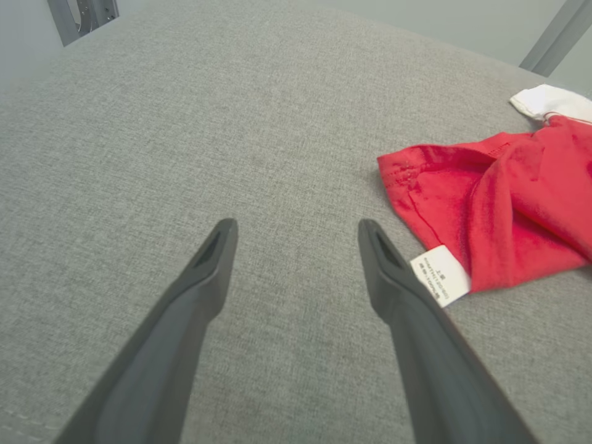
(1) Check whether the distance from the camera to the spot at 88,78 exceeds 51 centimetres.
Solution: No
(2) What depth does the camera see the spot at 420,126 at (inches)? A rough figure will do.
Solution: 9 inches
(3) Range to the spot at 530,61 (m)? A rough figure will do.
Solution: 0.62 metres
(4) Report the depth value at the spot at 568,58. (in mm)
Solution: 593 millimetres
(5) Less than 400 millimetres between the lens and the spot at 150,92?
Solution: Yes
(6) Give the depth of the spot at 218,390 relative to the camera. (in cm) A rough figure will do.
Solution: 12 centimetres
